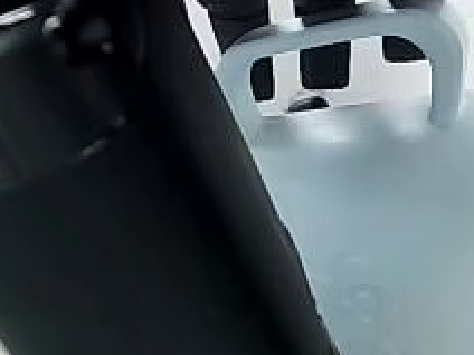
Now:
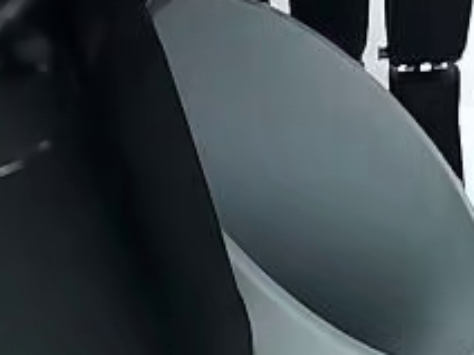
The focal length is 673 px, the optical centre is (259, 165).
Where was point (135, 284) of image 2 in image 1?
on the gripper
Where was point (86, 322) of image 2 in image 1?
on the gripper
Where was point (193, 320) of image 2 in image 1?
on the gripper
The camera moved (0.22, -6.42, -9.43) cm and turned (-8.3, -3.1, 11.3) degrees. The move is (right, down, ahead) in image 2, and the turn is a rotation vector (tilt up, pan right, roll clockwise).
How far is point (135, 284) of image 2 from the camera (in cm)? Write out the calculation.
Match in image 1: it moves with the camera, so can't triangulate
Depth by eye ≈ 6.5 cm
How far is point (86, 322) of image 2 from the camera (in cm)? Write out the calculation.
Match in image 1: it moves with the camera, so can't triangulate
Depth by eye ≈ 6.3 cm
